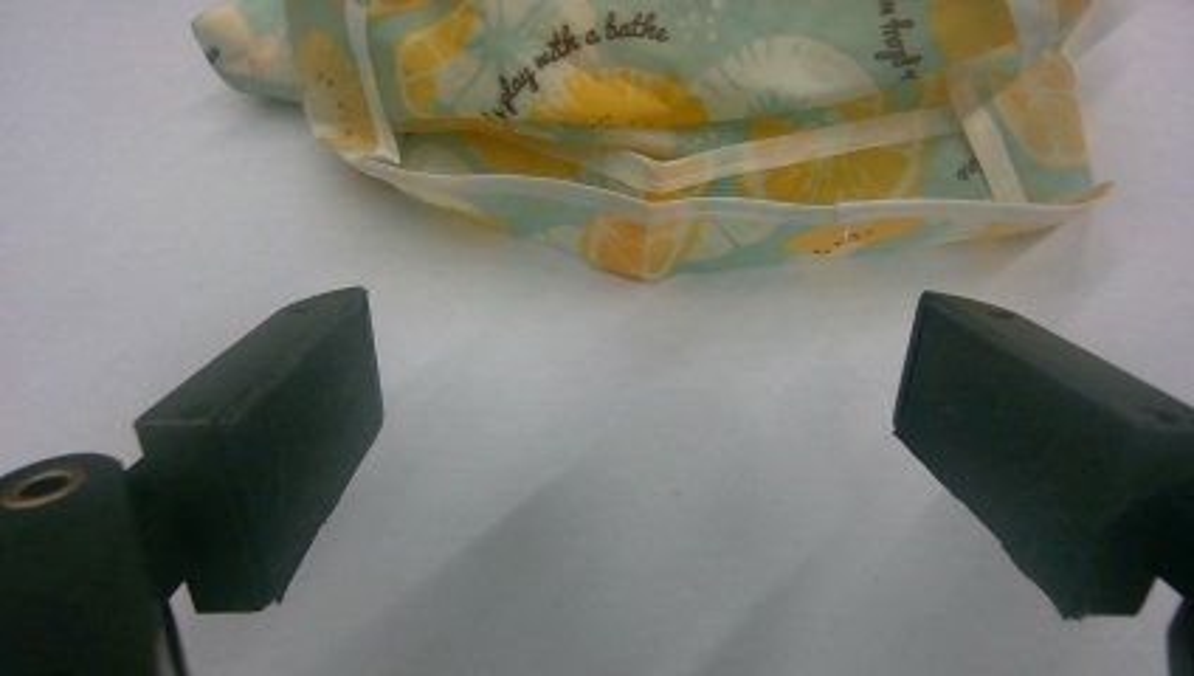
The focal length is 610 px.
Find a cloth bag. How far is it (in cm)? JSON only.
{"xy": [677, 128], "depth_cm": 13.7}
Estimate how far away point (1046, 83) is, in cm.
17.0
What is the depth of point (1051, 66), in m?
0.174
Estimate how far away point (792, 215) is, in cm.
13.2
